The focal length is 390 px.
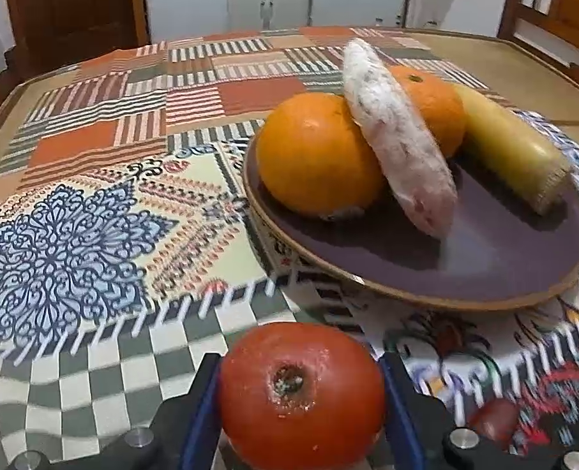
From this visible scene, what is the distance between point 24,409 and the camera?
0.375 ft

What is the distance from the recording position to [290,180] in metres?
0.162

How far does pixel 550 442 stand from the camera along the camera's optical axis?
0.355 feet

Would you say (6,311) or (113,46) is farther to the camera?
(113,46)

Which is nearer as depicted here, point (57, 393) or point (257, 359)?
point (257, 359)

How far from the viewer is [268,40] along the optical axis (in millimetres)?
1064

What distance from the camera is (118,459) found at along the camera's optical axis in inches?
2.54

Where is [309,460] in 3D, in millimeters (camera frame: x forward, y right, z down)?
(85, 5, 55)

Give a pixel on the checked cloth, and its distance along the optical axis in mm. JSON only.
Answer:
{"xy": [61, 408], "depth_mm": 125}

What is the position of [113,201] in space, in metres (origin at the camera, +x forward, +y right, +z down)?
(0.221, -0.106, -0.022)

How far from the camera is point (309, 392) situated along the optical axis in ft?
0.290

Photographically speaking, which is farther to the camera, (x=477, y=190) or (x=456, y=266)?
(x=477, y=190)

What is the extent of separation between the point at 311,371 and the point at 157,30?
82.35 inches

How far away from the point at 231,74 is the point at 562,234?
0.818 meters

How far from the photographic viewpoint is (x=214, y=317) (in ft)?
0.521

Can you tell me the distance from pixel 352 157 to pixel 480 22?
6.307 ft

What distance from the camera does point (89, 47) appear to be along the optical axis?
6.976 ft

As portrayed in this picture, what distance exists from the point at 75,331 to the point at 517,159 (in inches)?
9.24
